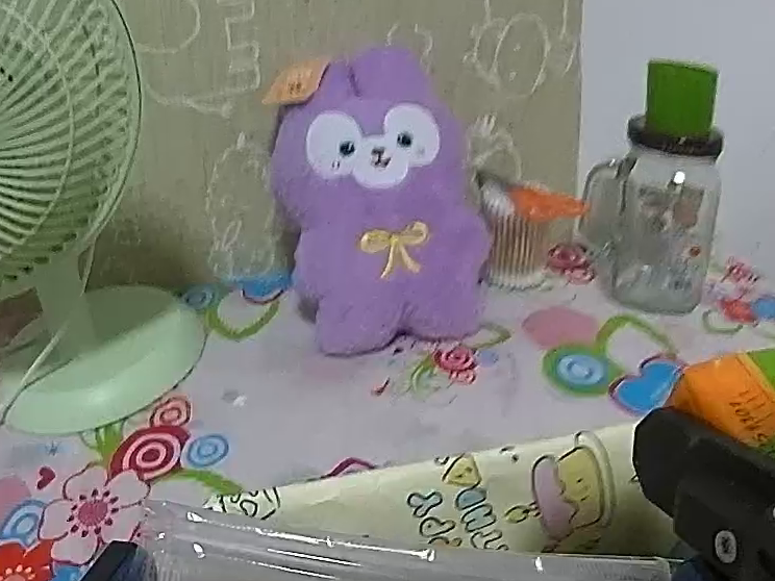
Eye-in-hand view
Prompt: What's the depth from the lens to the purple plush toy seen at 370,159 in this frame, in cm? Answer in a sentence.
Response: The purple plush toy seen at 370,159 has a depth from the camera of 40.6 centimetres.

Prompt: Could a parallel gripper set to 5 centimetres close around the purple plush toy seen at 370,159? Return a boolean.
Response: false

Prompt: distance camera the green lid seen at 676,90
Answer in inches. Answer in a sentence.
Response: From the viewpoint of this photo, the green lid seen at 676,90 is 14.9 inches away.

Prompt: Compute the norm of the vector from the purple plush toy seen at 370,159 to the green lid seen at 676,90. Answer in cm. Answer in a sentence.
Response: The actual distance between the purple plush toy seen at 370,159 and the green lid seen at 676,90 is close to 21.5 centimetres.

